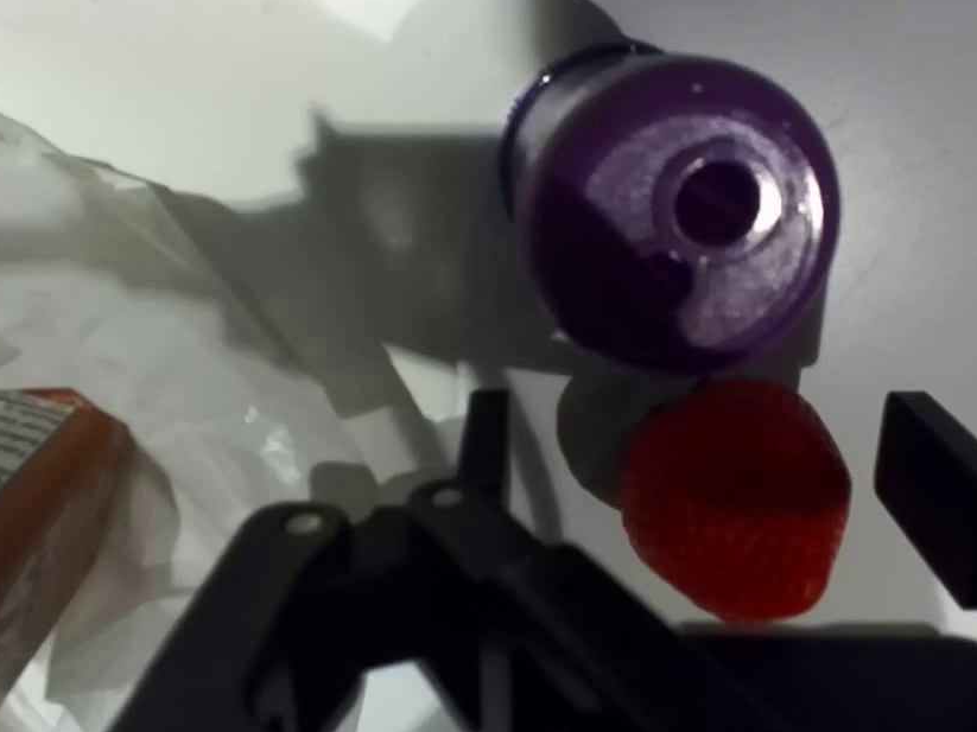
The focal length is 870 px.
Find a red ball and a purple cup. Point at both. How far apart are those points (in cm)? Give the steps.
Red ball: pixel (737, 509), depth ≈ 15.5 cm
Purple cup: pixel (690, 214), depth ≈ 11.6 cm
Gap in the image plane ≈ 5.1 cm
Depth gap = 15.5 − 11.6 = 3.9 cm
Straight-line distance = √(gap in the image plane² + depth gap²) = √(5.1² + 3.9²) = 6.4 cm
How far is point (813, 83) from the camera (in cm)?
17.0
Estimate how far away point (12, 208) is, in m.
0.124
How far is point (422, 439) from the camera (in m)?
0.188
